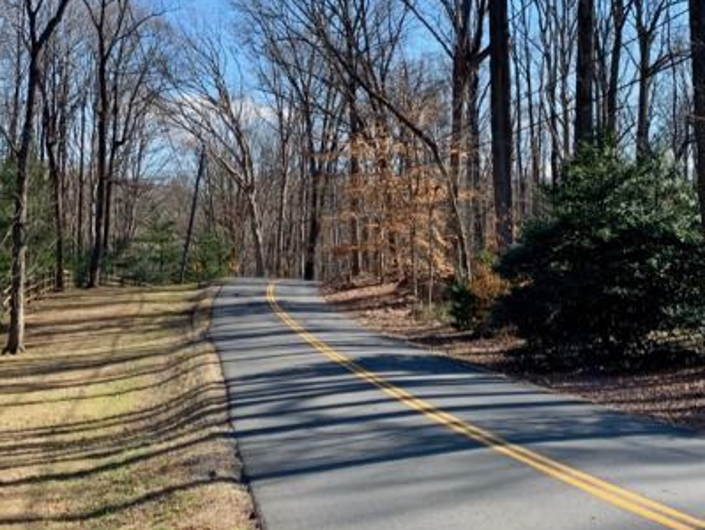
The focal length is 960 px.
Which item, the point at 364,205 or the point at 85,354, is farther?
the point at 364,205

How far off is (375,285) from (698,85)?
3102cm

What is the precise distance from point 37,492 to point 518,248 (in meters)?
12.4

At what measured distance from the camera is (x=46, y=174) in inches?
1531

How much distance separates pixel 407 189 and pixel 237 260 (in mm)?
36722

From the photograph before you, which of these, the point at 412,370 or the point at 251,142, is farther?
the point at 251,142

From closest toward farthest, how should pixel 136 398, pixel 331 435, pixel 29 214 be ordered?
pixel 331 435 → pixel 136 398 → pixel 29 214

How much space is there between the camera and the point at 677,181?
19.3m

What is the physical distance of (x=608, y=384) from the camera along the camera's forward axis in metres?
16.5

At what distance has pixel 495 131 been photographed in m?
27.4

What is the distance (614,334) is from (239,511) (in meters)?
11.8

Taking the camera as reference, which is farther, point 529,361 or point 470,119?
point 470,119

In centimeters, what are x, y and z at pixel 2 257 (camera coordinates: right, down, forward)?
(-884, -24, 2503)

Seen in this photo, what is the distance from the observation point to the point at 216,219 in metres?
77.3

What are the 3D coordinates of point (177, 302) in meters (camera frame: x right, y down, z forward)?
(-7.26, 1.53, 40.95)

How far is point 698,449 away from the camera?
10.2 m

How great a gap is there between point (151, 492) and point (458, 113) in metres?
27.4

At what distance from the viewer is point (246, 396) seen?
15499mm

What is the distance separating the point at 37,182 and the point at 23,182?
12006 mm

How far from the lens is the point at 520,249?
65.0ft

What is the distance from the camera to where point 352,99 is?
41174 millimetres

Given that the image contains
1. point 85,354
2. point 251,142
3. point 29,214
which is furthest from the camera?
point 251,142

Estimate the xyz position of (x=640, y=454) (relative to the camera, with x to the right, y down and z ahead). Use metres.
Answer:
(2.93, 1.92, 9.85)
